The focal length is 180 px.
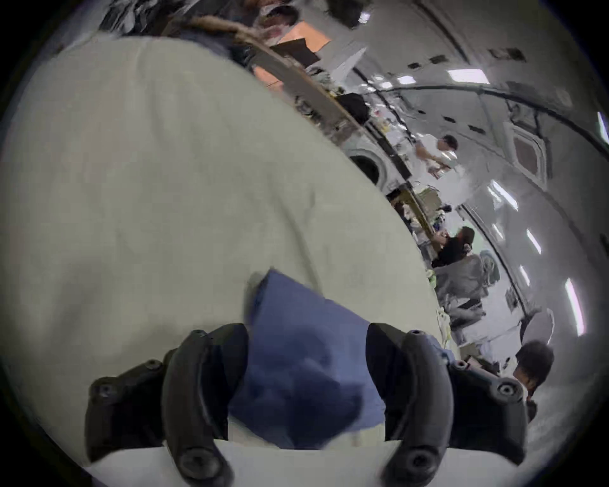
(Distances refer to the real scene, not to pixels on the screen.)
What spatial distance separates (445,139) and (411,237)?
159.7 centimetres

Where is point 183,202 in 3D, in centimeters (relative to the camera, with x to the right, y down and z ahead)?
(-8.7, -3.0, 10.9)

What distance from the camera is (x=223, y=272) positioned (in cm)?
11.0

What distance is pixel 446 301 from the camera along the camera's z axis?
48.02 inches

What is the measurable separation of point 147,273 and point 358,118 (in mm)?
1345

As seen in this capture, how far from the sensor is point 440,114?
17.124ft

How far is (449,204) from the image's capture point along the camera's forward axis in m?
5.072

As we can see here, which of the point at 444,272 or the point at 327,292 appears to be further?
the point at 444,272

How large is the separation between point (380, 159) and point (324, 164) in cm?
105.4

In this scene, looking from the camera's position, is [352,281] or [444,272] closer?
[352,281]

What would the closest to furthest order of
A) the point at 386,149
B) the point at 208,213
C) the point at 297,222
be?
the point at 208,213, the point at 297,222, the point at 386,149

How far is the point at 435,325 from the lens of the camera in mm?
555

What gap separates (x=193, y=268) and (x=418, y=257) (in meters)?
1.142

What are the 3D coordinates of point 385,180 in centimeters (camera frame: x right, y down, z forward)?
(65.7, -51.2, 131.3)

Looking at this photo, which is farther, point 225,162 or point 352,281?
point 352,281

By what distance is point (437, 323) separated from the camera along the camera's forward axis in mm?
612

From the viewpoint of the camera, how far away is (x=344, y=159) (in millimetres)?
707

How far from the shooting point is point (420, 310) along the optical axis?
441mm

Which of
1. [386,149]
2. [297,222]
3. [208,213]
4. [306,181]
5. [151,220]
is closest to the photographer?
[151,220]

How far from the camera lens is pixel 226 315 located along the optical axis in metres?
0.097

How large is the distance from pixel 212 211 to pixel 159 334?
0.306 feet

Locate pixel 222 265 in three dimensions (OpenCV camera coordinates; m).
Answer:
(-0.055, 0.014, 0.112)

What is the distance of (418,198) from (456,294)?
96.2 cm
